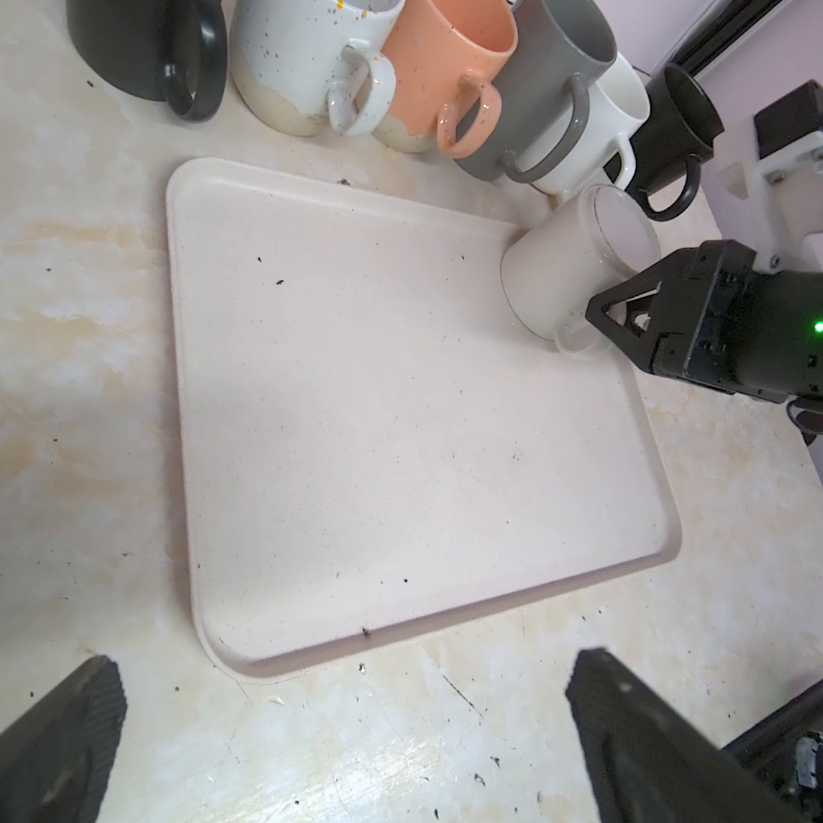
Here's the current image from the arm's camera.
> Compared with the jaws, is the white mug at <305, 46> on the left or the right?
left
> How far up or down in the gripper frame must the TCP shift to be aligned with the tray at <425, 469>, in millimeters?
down 79 millimeters
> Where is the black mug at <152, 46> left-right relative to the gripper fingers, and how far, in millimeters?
left 102 millimeters
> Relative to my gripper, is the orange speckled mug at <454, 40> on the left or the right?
right
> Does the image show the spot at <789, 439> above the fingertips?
yep
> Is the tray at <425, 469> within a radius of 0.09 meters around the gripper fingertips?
nope
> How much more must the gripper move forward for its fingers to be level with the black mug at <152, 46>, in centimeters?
roughly 26.0 centimeters
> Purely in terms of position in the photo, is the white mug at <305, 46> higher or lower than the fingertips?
higher
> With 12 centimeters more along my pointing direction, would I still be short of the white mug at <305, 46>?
yep
